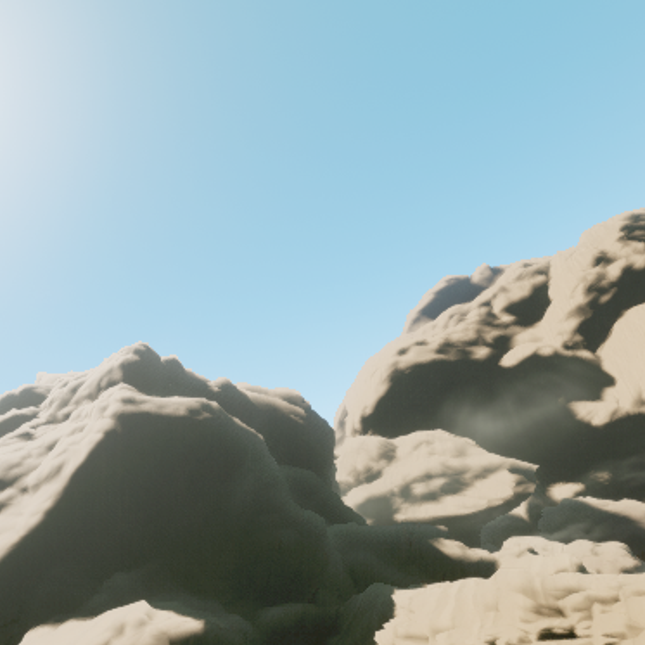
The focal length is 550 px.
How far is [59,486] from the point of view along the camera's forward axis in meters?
34.8

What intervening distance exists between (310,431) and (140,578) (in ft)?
116

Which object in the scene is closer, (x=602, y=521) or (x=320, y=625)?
(x=320, y=625)

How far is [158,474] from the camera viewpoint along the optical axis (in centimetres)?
3752

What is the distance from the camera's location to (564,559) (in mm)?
41722

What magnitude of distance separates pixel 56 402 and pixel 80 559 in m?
23.9

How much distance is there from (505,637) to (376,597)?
39.5ft

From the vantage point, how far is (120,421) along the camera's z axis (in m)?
40.6

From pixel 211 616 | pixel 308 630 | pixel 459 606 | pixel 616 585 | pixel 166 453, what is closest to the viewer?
pixel 616 585

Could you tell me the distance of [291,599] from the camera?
33.1m

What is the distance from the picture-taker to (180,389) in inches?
2174

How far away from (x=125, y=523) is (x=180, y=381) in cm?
2725

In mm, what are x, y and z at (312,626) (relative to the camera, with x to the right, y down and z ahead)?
(-717, 17528, 31165)

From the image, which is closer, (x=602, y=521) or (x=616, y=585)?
(x=616, y=585)

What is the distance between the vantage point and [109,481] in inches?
1454

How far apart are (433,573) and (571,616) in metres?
25.5

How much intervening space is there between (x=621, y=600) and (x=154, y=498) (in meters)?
27.0

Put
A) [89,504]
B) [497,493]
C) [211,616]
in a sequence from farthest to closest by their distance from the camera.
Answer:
[497,493]
[89,504]
[211,616]

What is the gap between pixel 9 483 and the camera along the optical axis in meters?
38.0

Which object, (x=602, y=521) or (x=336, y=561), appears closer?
(x=336, y=561)

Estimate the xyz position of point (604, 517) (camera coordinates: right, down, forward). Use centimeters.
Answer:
(3975, 2831, 8067)

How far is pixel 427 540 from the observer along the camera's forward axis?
48058mm

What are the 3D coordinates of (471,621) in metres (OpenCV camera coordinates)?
(5.94, 12.28, 22.58)
